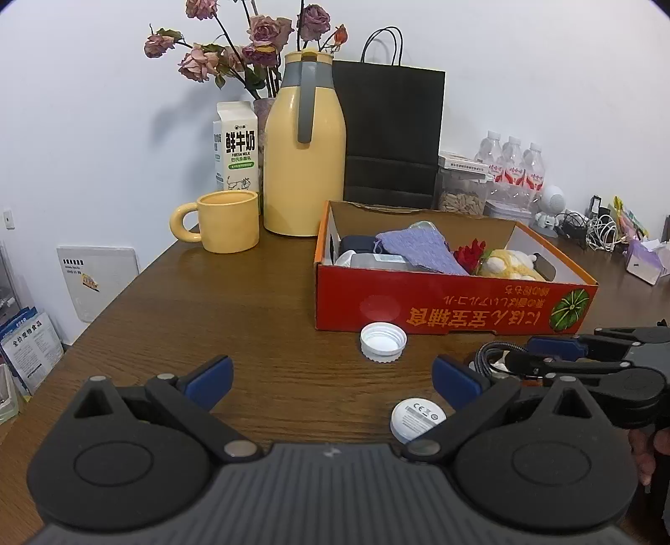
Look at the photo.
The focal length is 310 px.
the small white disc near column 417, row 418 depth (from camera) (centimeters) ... 20.0
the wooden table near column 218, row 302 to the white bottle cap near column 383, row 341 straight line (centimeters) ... 18.8
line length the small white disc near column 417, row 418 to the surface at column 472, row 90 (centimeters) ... 72.8
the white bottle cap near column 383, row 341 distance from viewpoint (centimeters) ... 26.6
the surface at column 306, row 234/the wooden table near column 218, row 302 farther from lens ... surface at column 306, row 234
